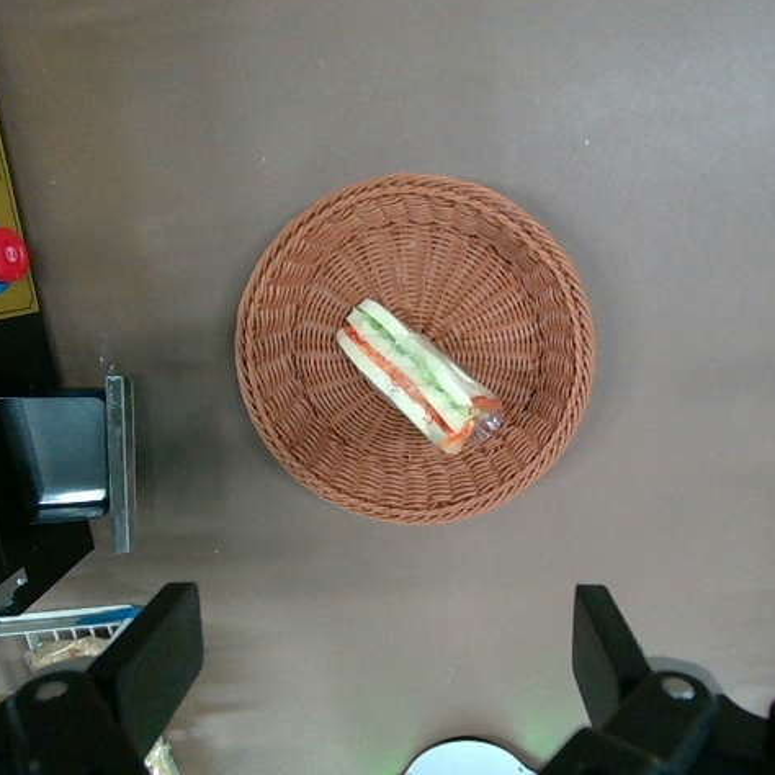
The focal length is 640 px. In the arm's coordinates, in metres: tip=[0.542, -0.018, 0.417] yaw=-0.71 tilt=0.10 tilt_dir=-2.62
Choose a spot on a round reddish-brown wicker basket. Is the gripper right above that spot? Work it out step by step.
Round reddish-brown wicker basket: at (286, 300)
Where the gripper would land: (437, 332)
Error right in the picture ≈ -0.127 m
Error up in the picture ≈ 0.031 m
Picture right, in the arm's axes = (cos(yaw), sin(yaw)) = (cos(-0.71), sin(-0.71)) = (0.758, -0.652)
Picture up, in the arm's axes = (-sin(yaw), cos(yaw)) = (0.652, 0.758)
Move = error right * picture right + error up * picture up = -0.127 * (0.758, -0.652) + 0.031 * (0.652, 0.758) = (-0.076, 0.106) m
New position = tip + move = (0.542, -0.018) + (-0.076, 0.106) = (0.466, 0.088) m
Length of the move = sqrt((-0.076)^2 + 0.106^2) = 0.130 m
Lined up (within 0.02 m)? 0.130 >= 0.02, so no
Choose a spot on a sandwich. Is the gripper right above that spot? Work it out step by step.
Sandwich: at (421, 378)
Where the gripper would land: (437, 332)
Error right in the picture ≈ -0.010 m
Error up in the picture ≈ -0.022 m
Picture right, in the arm's axes = (cos(yaw), sin(yaw)) = (cos(-0.71), sin(-0.71)) = (0.758, -0.652)
Picture up, in the arm's axes = (-sin(yaw), cos(yaw)) = (0.652, 0.758)
Move = error right * picture right + error up * picture up = -0.010 * (0.758, -0.652) + (-0.022) * (0.652, 0.758) = (-0.022, -0.010) m
New position = tip + move = (0.542, -0.018) + (-0.022, -0.010) = (0.520, -0.028) m
Length of the move = sqrt((-0.022)^2 + (-0.010)^2) = 0.024 m
Lined up (within 0.02 m)? 0.024 >= 0.02, so no
